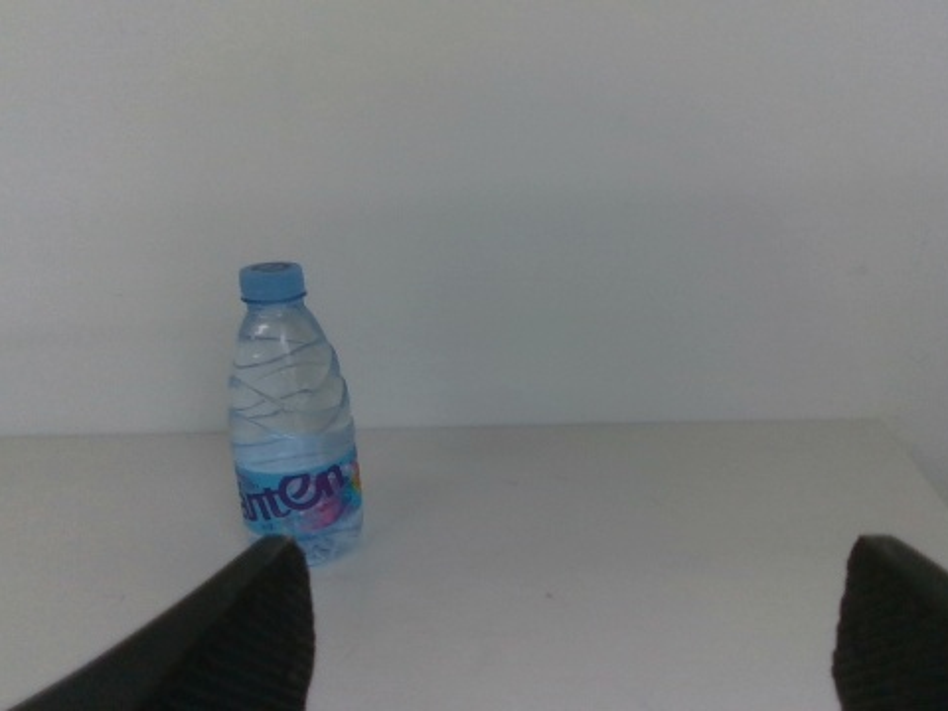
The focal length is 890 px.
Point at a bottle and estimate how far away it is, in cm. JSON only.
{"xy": [293, 447], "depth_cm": 46.8}
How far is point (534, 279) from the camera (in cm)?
62.8
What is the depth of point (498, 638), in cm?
42.4
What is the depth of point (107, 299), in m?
0.647
